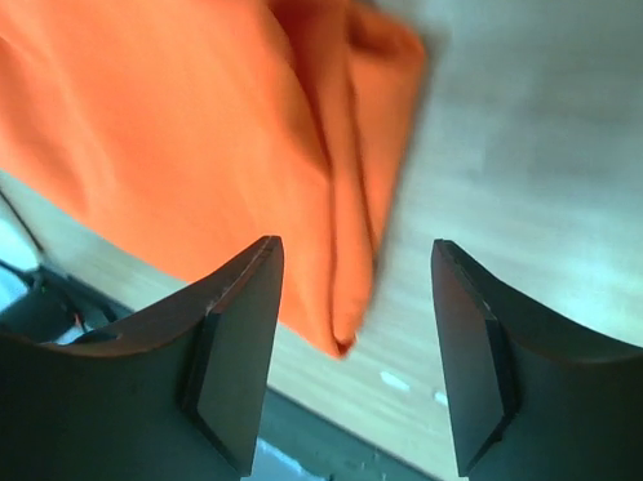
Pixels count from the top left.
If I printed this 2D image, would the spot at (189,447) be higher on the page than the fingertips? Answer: No.
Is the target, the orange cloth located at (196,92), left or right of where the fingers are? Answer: The orange cloth located at (196,92)? left.
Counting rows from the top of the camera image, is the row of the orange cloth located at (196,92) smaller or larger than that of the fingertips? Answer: The row number is smaller for the orange cloth located at (196,92).
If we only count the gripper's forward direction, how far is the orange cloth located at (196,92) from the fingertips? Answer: The orange cloth located at (196,92): 5.6 centimetres.
